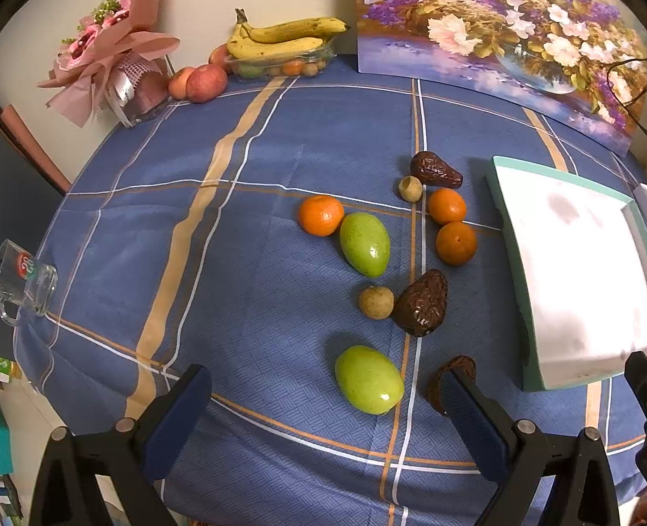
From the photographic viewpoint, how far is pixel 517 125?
287 mm

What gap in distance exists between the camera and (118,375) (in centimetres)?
19.4

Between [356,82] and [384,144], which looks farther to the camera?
[356,82]

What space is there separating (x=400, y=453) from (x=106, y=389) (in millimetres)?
270

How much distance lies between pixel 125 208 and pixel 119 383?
222 millimetres

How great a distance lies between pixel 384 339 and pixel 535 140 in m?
0.35

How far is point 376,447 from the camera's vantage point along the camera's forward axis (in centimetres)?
15.6

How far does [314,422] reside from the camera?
0.17 m

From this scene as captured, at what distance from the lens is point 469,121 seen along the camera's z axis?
29.0 cm

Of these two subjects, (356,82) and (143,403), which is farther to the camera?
(356,82)

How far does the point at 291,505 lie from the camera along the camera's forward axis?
0.14m

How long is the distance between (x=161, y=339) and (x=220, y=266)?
0.09m

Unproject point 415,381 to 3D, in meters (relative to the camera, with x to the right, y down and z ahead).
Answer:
(0.067, 0.084, 0.175)

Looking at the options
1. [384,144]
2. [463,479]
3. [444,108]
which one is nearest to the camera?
[463,479]

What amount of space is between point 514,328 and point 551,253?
0.314ft

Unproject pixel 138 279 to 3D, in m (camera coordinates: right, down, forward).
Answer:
(-0.191, 0.014, 0.237)

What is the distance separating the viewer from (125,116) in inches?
13.77

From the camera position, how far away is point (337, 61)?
1.318ft

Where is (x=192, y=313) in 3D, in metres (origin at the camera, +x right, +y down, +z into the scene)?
(-0.114, 0.042, 0.216)

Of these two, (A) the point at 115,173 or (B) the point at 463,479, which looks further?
(A) the point at 115,173

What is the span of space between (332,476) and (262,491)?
0.05 meters

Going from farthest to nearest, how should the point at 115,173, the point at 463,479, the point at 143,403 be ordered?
the point at 115,173 → the point at 143,403 → the point at 463,479

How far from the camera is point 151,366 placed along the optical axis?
19.6cm
